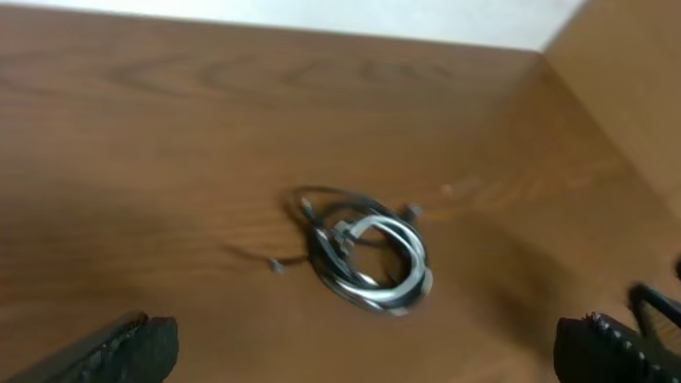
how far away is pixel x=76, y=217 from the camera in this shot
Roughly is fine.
Looks like 39 cm.
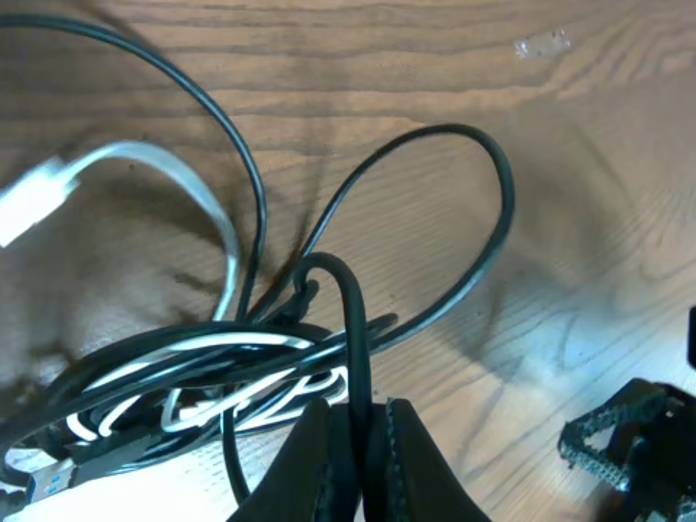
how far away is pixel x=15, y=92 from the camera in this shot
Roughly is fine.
Looks like 18 cm.
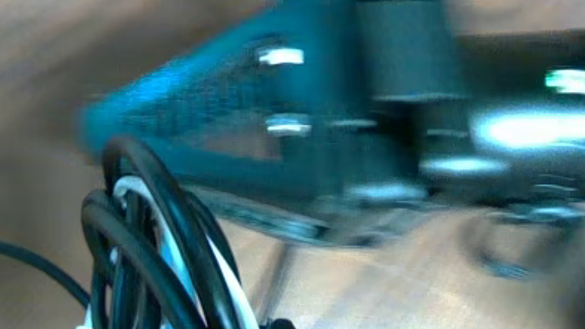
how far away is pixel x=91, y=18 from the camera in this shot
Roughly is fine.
Looks like 34 cm.
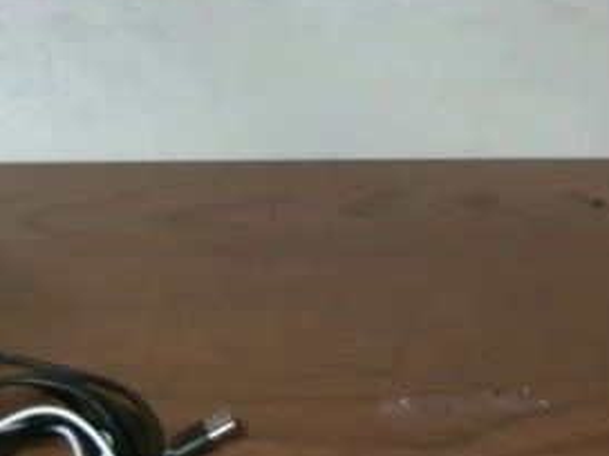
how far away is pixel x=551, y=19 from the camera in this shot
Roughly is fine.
Looks like 55 cm.
